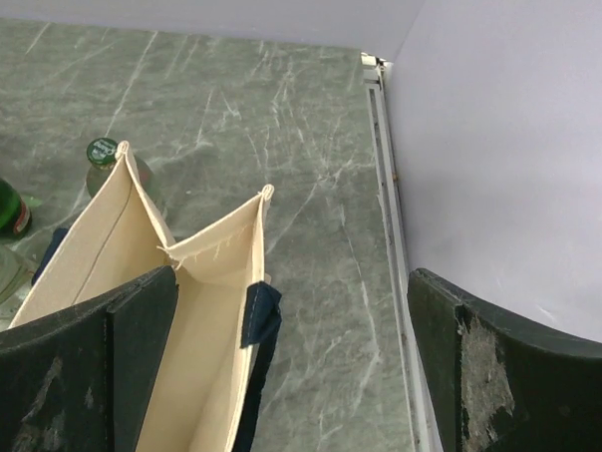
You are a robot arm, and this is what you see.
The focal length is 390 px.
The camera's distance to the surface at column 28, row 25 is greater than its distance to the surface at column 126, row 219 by 308 millimetres.
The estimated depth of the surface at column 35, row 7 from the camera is 559 millimetres.
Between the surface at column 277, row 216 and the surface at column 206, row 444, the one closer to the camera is the surface at column 206, row 444.
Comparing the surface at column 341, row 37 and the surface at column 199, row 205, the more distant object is the surface at column 341, row 37.
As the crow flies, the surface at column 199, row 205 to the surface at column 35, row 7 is 379 millimetres.
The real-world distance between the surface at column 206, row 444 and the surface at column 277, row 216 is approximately 276 millimetres.
